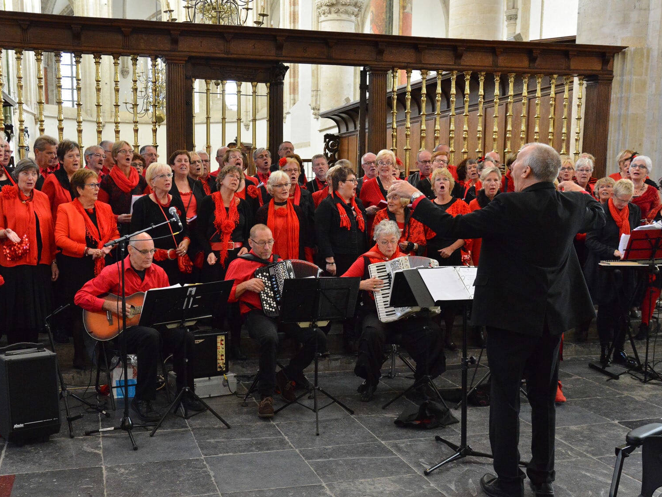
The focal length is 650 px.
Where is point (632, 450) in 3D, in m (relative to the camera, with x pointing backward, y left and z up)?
(-2.59, -1.16, -0.78)

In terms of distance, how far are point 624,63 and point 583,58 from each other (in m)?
0.69

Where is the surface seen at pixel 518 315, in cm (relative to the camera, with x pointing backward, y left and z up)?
(-362, -102, -36)

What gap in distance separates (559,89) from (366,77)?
3.10 m

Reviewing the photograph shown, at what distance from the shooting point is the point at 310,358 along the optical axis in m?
5.51

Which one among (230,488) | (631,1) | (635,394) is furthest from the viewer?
(631,1)

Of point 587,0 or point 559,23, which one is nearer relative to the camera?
point 587,0

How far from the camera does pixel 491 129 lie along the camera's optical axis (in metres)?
10.5

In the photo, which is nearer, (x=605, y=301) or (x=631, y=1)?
(x=605, y=301)

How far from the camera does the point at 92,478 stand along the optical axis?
12.8 feet

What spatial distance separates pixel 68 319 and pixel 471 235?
399 centimetres

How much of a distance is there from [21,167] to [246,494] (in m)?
3.36

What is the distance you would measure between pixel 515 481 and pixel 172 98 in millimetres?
5626

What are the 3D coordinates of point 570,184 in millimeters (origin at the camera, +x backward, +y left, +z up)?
(-4653, -1670, 449)

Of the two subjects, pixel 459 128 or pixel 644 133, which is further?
pixel 459 128

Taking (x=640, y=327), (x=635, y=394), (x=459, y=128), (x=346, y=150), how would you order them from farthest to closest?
(x=346, y=150) > (x=459, y=128) > (x=640, y=327) > (x=635, y=394)

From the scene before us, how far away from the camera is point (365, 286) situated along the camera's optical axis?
538 cm

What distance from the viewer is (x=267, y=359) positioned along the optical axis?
5.18 m

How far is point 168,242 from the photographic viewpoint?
6.01 m

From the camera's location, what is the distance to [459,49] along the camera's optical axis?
8480 mm

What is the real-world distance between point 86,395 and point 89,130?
21386 mm

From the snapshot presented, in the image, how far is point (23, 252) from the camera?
5261 mm

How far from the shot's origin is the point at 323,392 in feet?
17.0
